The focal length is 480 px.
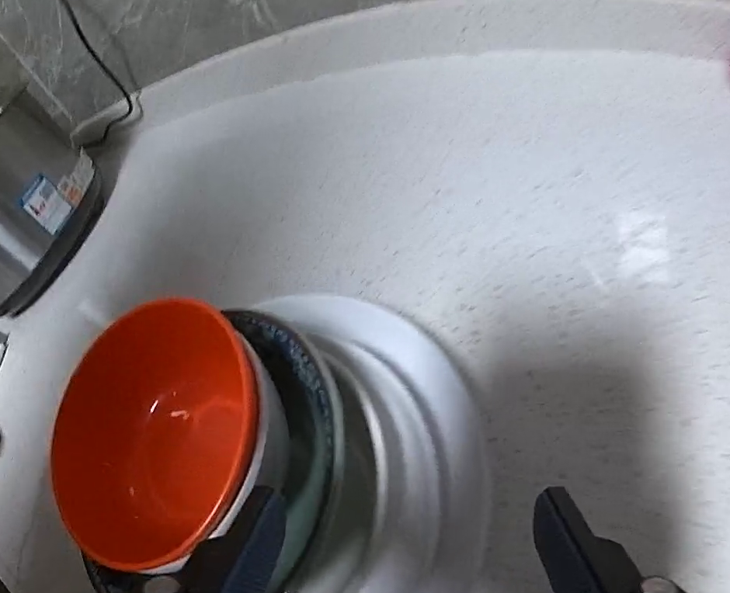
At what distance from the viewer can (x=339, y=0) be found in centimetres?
39.8

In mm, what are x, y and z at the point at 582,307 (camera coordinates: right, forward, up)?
(105, 214, -3)

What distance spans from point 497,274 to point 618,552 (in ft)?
0.596

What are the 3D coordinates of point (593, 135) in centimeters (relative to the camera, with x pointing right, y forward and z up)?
(14.8, 28.0, 11.3)

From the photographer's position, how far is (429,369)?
21.7cm

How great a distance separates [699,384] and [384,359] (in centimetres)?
14.8

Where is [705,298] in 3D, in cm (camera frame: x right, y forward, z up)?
(16.5, 19.0, 0.5)

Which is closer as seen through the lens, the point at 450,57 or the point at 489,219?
the point at 489,219

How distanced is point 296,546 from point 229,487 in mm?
31

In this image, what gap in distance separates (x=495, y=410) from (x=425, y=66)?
13.24 inches

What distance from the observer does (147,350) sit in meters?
0.197

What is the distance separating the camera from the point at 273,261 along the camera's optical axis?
1.046 ft

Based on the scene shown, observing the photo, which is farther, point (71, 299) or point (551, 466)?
point (71, 299)

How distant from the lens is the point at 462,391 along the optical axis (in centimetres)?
21.1

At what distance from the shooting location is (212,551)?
0.081 meters

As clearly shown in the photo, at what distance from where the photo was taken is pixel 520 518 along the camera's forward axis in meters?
0.170

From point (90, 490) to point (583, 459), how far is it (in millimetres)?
214

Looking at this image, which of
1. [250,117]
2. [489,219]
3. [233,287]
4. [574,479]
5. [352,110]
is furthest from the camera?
[250,117]

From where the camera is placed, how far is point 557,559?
85 millimetres

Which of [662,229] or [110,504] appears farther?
[662,229]

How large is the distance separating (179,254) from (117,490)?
232 mm

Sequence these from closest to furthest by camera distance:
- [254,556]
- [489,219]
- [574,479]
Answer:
[254,556] → [574,479] → [489,219]

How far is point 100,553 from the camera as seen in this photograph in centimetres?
14.0
